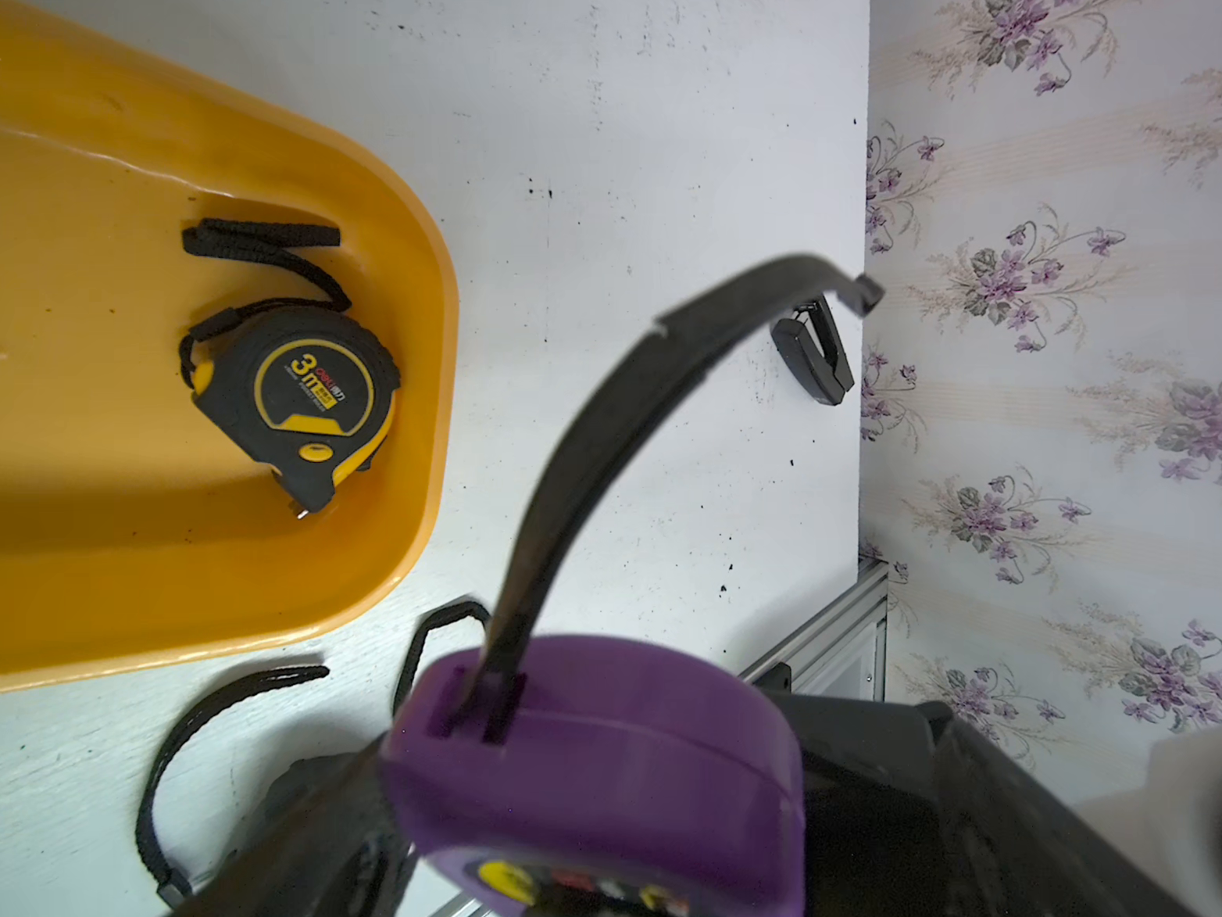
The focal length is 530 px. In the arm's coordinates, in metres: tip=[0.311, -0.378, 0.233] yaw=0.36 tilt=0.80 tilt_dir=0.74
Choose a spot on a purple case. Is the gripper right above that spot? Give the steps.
Purple case: at (604, 769)
Going straight down, the gripper lands at: (392, 523)
Error right in the image ≈ -0.020 m, after correcting for the viewing angle (in raw pixels, the point is right of the landing spot)
Error up in the image ≈ 0.011 m, after correcting for the viewing angle (in raw pixels, the point is below the landing spot)
Image right, in the arm's axes = (cos(yaw), sin(yaw)) = (cos(0.36), sin(0.36)) = (0.936, 0.352)
Image up, in the arm's axes = (-sin(yaw), cos(yaw)) = (-0.352, 0.936)
Move = error right × image right + error up × image up = -0.020 × (0.936, 0.352) + 0.011 × (-0.352, 0.936) = (-0.023, 0.003) m
Goal = tip + move = (0.311, -0.378) + (-0.023, 0.003) = (0.288, -0.375) m
Distance to move = √((-0.023)² + 0.003²) = 0.023 m
Lined up (within 0.02 m)? 0.023 ≥ 0.02, so no
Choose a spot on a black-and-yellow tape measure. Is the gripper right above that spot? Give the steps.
Black-and-yellow tape measure: at (297, 396)
Going straight down, the gripper lands at: (392, 523)
Error right in the image ≈ -0.024 m
Error up in the image ≈ 0.049 m
Image right, in the arm's axes = (cos(yaw), sin(yaw)) = (cos(0.36), sin(0.36)) = (0.936, 0.352)
Image up, in the arm's axes = (-sin(yaw), cos(yaw)) = (-0.352, 0.936)
Move = error right × image right + error up × image up = -0.024 × (0.936, 0.352) + 0.049 × (-0.352, 0.936) = (-0.040, 0.037) m
Goal = tip + move = (0.311, -0.378) + (-0.040, 0.037) = (0.271, -0.341) m
Distance to move = √((-0.040)² + 0.037²) = 0.054 m
Lined up (within 0.02 m)? 0.054 ≥ 0.02, so no
